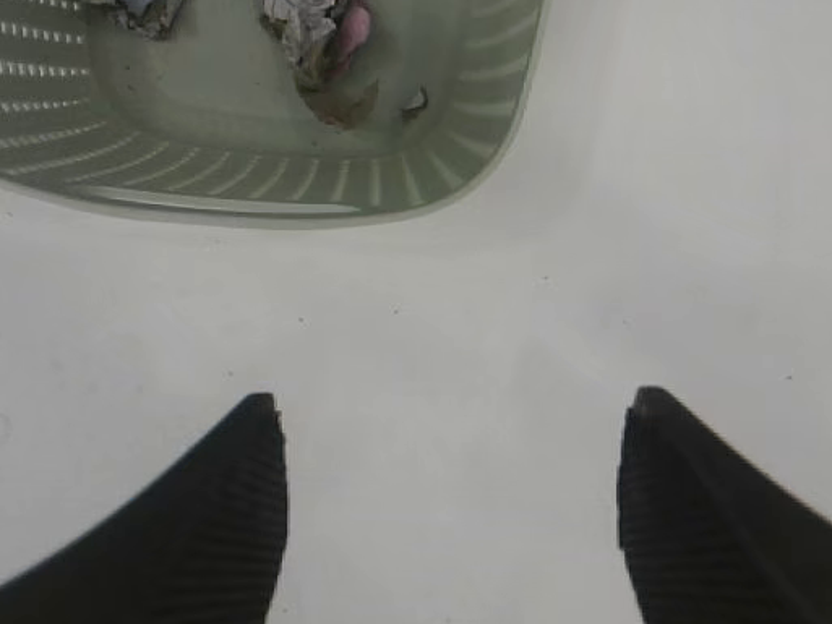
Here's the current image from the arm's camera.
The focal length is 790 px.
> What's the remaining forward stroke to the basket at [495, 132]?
9.4 centimeters.
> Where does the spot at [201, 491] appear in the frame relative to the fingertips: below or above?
Below.
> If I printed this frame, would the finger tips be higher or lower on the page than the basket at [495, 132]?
Lower.
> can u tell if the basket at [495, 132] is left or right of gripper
Right.
